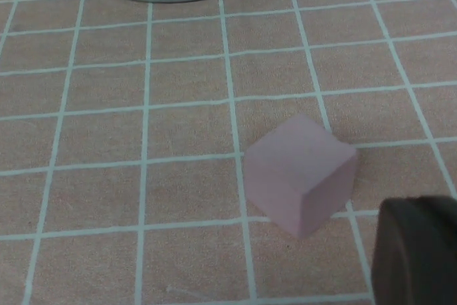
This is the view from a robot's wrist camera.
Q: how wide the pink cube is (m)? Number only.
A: 0.048
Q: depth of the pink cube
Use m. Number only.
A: 0.254
